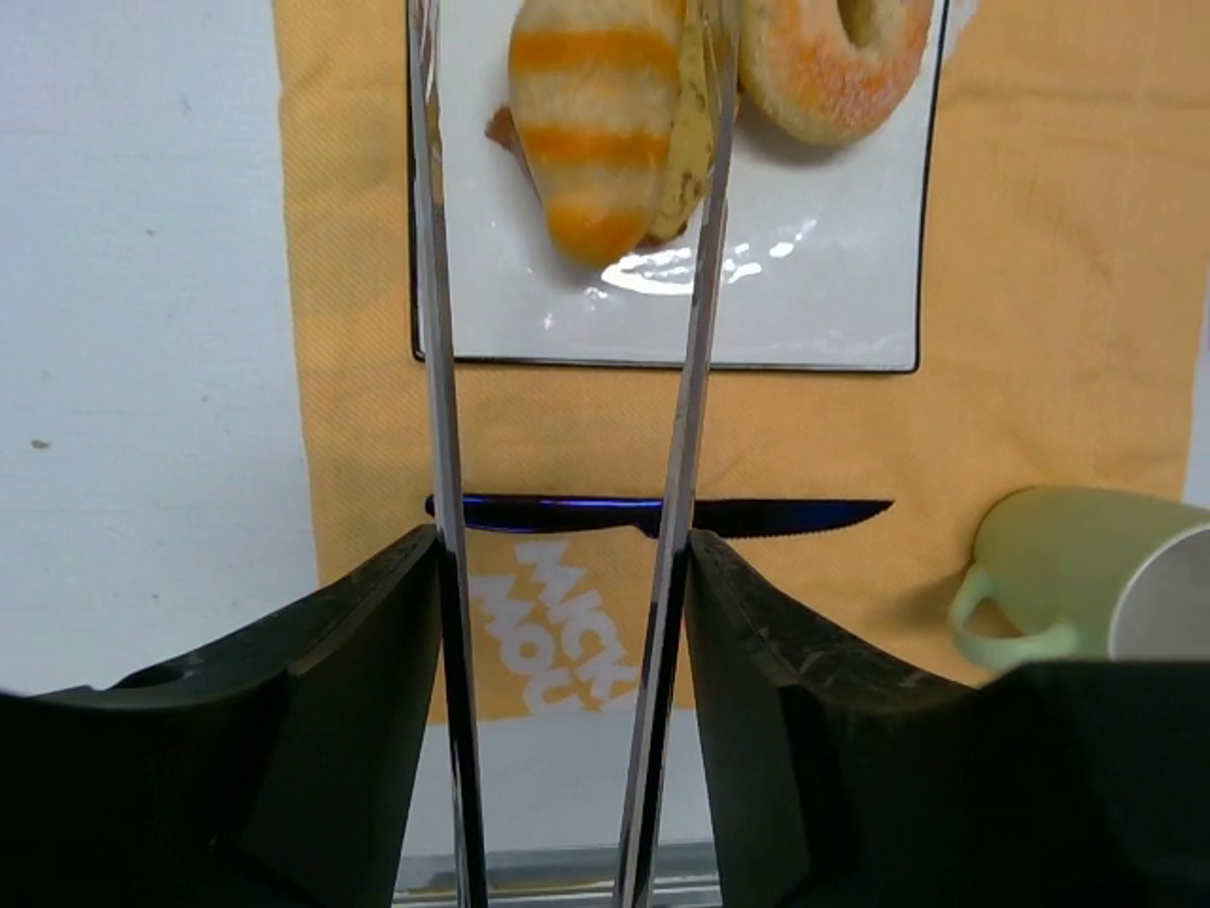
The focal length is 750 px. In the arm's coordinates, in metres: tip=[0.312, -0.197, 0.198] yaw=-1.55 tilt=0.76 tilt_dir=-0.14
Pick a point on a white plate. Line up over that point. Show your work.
White plate: at (825, 231)
Going straight down, the gripper lands at: (519, 442)
Error right in the image: about 0.131 m
Error up in the image: about 0.091 m
Image right, in the arm's axes = (cos(yaw), sin(yaw)) = (cos(-1.55), sin(-1.55)) = (0.021, -1.000)
Image up, in the arm's axes = (-sin(yaw), cos(yaw)) = (1.000, 0.021)
Move = error right * image right + error up * image up = 0.131 * (0.021, -1.000) + 0.091 * (1.000, 0.021) = (0.094, -0.129) m
Target = tip + move = (0.312, -0.197) + (0.094, -0.129) = (0.406, -0.326) m
Length of the move = sqrt(0.094^2 + (-0.129)^2) = 0.160 m
Already lined up (within 0.02 m)? 0.160 >= 0.02, so no
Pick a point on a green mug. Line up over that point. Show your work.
Green mug: at (1099, 572)
Going straight down, the gripper lands at: (519, 442)
Error right in the image: about 0.210 m
Error up in the image: about -0.041 m
Image right, in the arm's axes = (cos(yaw), sin(yaw)) = (cos(-1.55), sin(-1.55)) = (0.021, -1.000)
Image up, in the arm's axes = (-sin(yaw), cos(yaw)) = (1.000, 0.021)
Move = error right * image right + error up * image up = 0.210 * (0.021, -1.000) + (-0.041) * (1.000, 0.021) = (-0.037, -0.211) m
Target = tip + move = (0.312, -0.197) + (-0.037, -0.211) = (0.275, -0.408) m
Length of the move = sqrt((-0.037)^2 + (-0.211)^2) = 0.214 m
Already lined up (within 0.02 m)? 0.214 >= 0.02, so no
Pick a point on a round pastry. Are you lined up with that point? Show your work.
Round pastry: at (829, 67)
Going straight down, the gripper lands at: (519, 442)
Error right in the image: about 0.108 m
Error up in the image: about 0.139 m
Image right, in the arm's axes = (cos(yaw), sin(yaw)) = (cos(-1.55), sin(-1.55)) = (0.021, -1.000)
Image up, in the arm's axes = (-sin(yaw), cos(yaw)) = (1.000, 0.021)
Move = error right * image right + error up * image up = 0.108 * (0.021, -1.000) + 0.139 * (1.000, 0.021) = (0.141, -0.105) m
Target = tip + move = (0.312, -0.197) + (0.141, -0.105) = (0.453, -0.302) m
Length of the move = sqrt(0.141^2 + (-0.105)^2) = 0.176 m
Lined up (within 0.02 m)? 0.176 >= 0.02, so no
